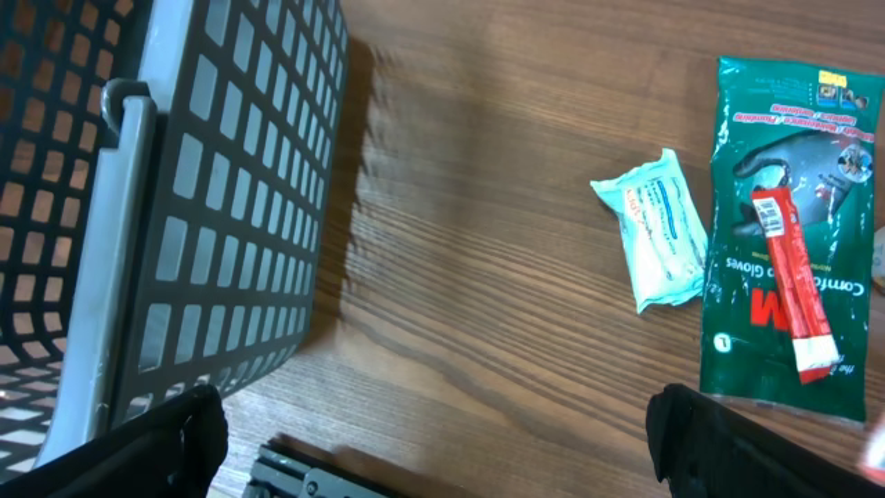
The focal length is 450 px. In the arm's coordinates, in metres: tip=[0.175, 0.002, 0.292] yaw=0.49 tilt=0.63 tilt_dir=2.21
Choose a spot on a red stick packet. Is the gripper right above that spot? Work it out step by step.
Red stick packet: at (816, 350)
Where the gripper would land: (478, 346)
Gap right in the image: about 0.264 m
Gap up in the image: about 0.002 m
Image right, in the arm's axes = (cos(yaw), sin(yaw)) = (cos(0.49), sin(0.49)) = (0.882, 0.471)
Image up, in the arm's axes = (-sin(yaw), cos(yaw)) = (-0.471, 0.882)
Move = gap right * image right + gap up * image up = 0.264 * (0.882, 0.471) + 0.002 * (-0.471, 0.882) = (0.232, 0.126) m
Goal = tip + move = (0.175, 0.002) + (0.232, 0.126) = (0.407, 0.128) m
Length of the move = sqrt(0.232^2 + 0.126^2) = 0.264 m
Lined up (within 0.02 m)? 0.264 >= 0.02, so no
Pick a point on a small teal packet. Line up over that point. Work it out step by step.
Small teal packet: at (646, 195)
Where the gripper would land: (478, 346)
Gap right in the image: about 0.137 m
Gap up in the image: about 0.124 m
Image right, in the arm's axes = (cos(yaw), sin(yaw)) = (cos(0.49), sin(0.49)) = (0.882, 0.471)
Image up, in the arm's axes = (-sin(yaw), cos(yaw)) = (-0.471, 0.882)
Move = gap right * image right + gap up * image up = 0.137 * (0.882, 0.471) + 0.124 * (-0.471, 0.882) = (0.062, 0.174) m
Goal = tip + move = (0.175, 0.002) + (0.062, 0.174) = (0.237, 0.176) m
Length of the move = sqrt(0.062^2 + 0.174^2) = 0.185 m
Already lined up (within 0.02 m)? 0.185 >= 0.02, so no
